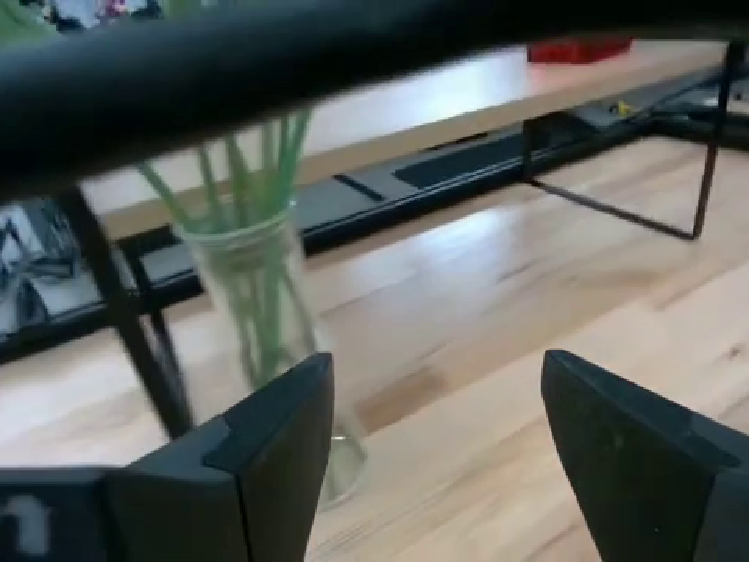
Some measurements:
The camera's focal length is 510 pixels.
I'm trying to aim at the small vase at (248, 258) — tell me the sideways and up/down shift.
1) right by 6.4 centimeters / up by 0.2 centimeters
2) left by 6.4 centimeters / up by 0.2 centimeters
Answer: 2
what's the forward distance to the small vase at (248, 258) from the fingertips along the gripper's axis
1) 4.5 centimeters
2) 8.0 centimeters
3) 2.5 centimeters
4) 1.4 centimeters
Answer: 2
